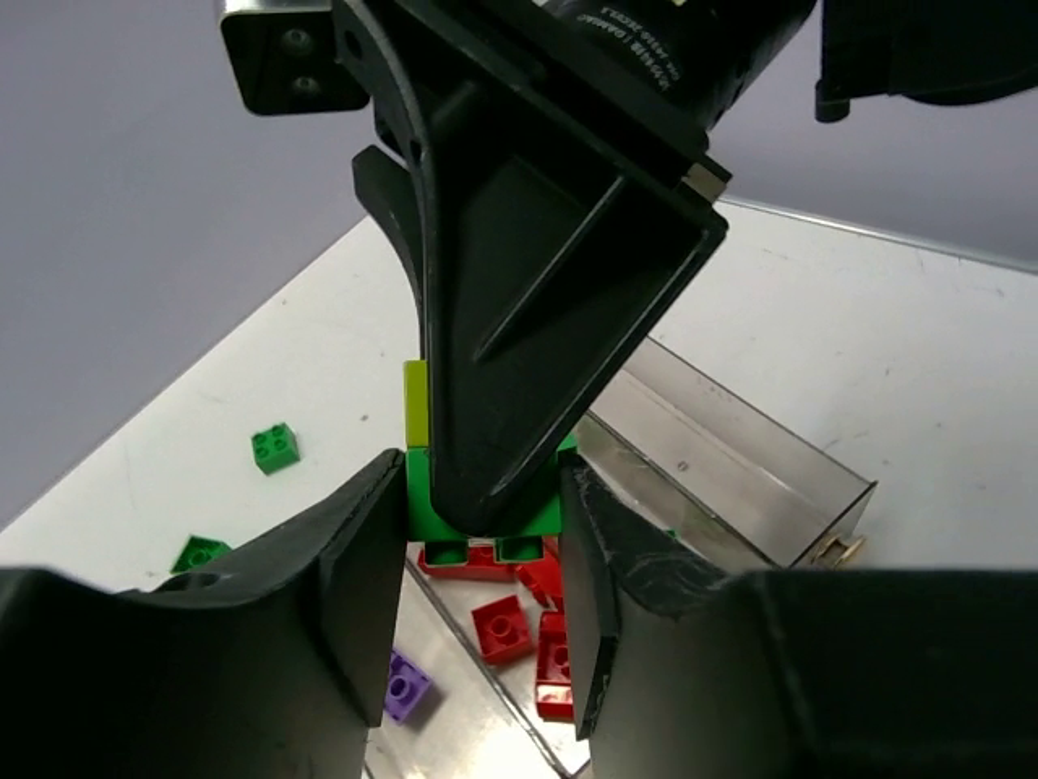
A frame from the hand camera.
Measured side to side, is the green brick at (276,450) larger than 0.6 inches?
=> yes
depth from camera for the purple lego at (406,688)
I need it in inches.
=> 15.1 inches
Say which is more distant from the camera: the green brick at (276,450) or the yellow-green brick at (416,372).
=> the green brick
